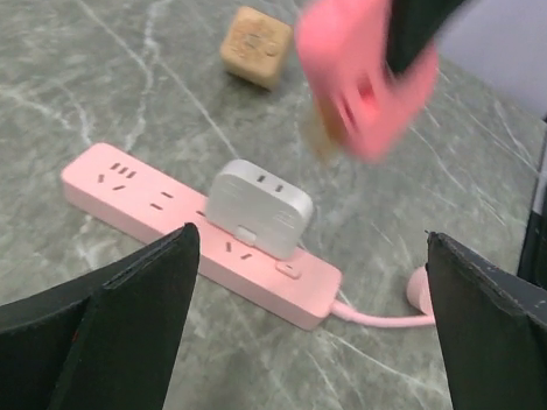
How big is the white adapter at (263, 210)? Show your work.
Physical span: about 6.4 cm
Opposite edges: (212, 185), (303, 230)
Span in pixels = sqrt((303 - 212)^2 + (230 - 185)^2) = 102 px
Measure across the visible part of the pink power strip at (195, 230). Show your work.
Physical span: about 20.0 cm
Opposite edges: (71, 163), (331, 304)
Span in pixels = sqrt((331 - 71)^2 + (304 - 163)^2) = 296 px
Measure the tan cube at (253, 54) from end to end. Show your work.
Physical span: about 6.1 cm
Opposite edges: (243, 77), (270, 18)
Span in pixels = sqrt((270 - 243)^2 + (77 - 18)^2) = 65 px
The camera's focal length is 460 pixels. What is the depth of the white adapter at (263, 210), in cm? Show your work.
Distance = focal length * physical span / span in pixels = 460 * 6.4 / 102 = 28.9 cm
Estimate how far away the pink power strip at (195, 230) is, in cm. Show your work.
Distance = focal length * physical span / span in pixels = 460 * 20.0 / 296 = 31.1 cm
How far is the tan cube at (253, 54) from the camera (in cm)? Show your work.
Distance = focal length * physical span / span in pixels = 460 * 6.1 / 65 = 43.2 cm
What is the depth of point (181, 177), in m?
0.37
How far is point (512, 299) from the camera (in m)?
0.09
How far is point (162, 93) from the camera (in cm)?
42.3
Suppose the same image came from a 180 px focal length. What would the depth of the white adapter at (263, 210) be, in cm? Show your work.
Distance = focal length * physical span / span in pixels = 180 * 6.4 / 102 = 11.3 cm
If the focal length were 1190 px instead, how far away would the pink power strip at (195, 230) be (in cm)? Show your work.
Distance = focal length * physical span / span in pixels = 1190 * 20.0 / 296 = 80.4 cm
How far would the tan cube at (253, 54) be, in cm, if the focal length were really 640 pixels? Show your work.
Distance = focal length * physical span / span in pixels = 640 * 6.1 / 65 = 60.1 cm
